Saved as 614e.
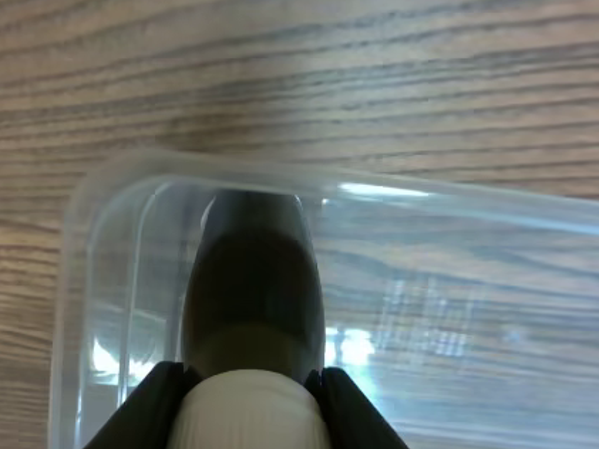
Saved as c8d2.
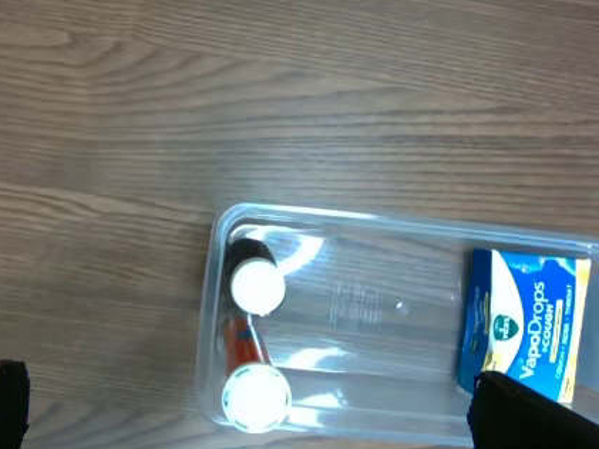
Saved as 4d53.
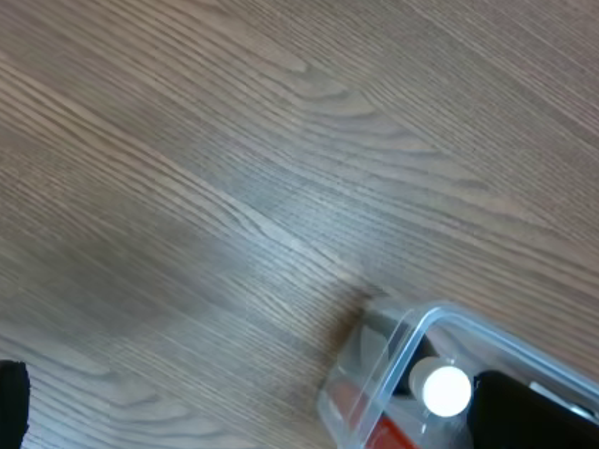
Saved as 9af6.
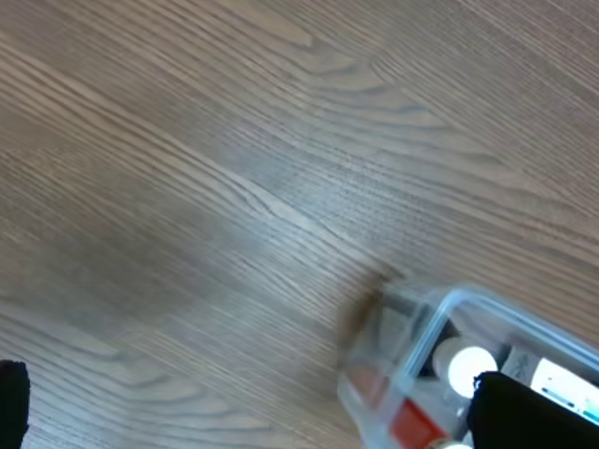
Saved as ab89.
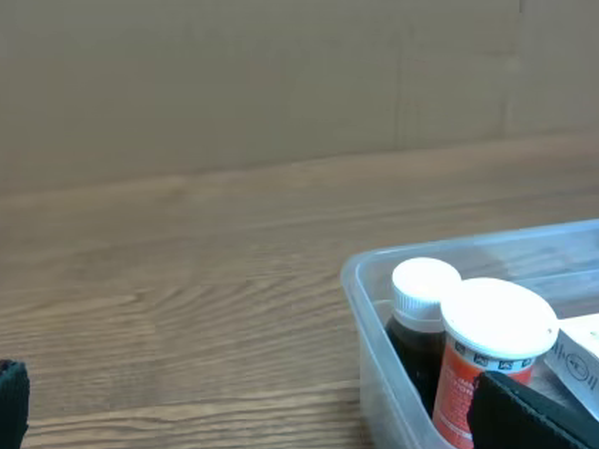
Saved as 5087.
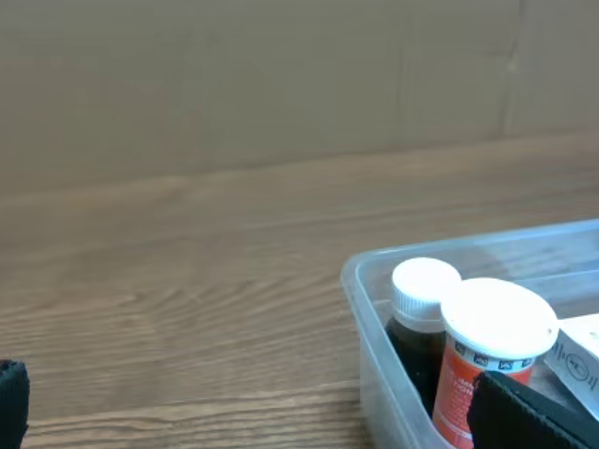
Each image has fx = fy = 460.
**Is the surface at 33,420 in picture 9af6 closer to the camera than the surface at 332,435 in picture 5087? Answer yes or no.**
no

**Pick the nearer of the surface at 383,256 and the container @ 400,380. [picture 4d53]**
the container @ 400,380

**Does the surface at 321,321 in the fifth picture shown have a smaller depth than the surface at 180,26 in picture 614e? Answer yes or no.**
no

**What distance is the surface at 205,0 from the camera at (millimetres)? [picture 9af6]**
about 338 millimeters

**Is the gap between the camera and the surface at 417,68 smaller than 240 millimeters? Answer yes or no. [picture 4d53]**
no

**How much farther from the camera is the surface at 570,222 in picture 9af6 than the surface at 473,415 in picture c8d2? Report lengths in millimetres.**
323 millimeters

